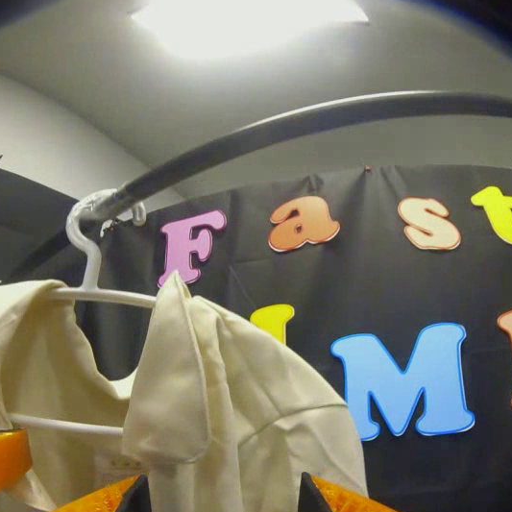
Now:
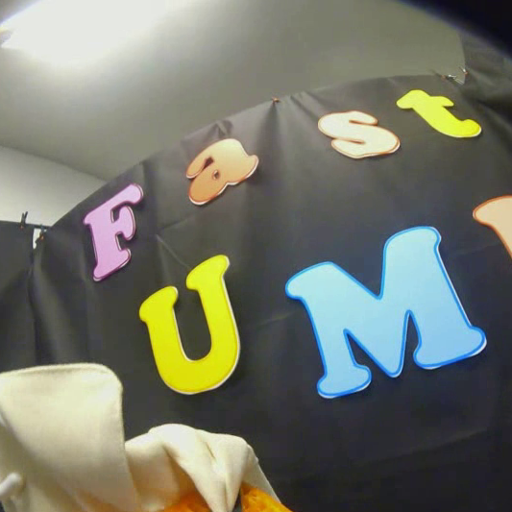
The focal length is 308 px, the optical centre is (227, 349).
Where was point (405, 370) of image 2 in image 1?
[407, 432]
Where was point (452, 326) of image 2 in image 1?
[452, 406]
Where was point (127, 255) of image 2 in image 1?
[196, 274]
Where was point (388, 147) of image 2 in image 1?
[450, 243]
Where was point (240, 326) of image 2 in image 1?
hidden
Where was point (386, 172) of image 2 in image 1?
[441, 266]
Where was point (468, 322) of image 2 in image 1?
[465, 406]
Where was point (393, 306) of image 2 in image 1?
[412, 382]
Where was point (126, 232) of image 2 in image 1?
[201, 254]
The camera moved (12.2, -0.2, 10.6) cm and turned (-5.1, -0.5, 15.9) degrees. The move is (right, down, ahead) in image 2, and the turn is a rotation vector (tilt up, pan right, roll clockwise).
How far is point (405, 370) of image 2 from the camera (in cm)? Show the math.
Match in image 1: (407, 432)
Lens distortion: too large to triangulate
Depth ~ 49.9 cm
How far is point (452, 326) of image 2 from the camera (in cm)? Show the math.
Match in image 1: (452, 406)
Lens distortion: too large to triangulate
Depth ~ 45.5 cm
